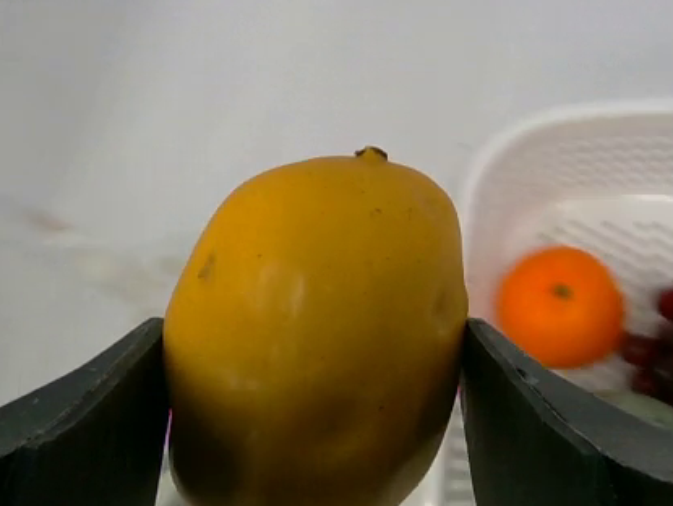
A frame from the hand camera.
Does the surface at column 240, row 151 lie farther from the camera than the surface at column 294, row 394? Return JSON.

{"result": true}

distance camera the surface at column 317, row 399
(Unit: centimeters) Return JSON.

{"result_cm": 11.2}

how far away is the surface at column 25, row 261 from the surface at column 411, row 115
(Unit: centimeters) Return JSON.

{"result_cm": 38.2}

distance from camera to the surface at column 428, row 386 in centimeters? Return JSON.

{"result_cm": 12.6}

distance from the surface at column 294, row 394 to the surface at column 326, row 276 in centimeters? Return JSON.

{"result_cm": 2.1}

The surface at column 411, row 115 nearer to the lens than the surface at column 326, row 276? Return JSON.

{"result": false}

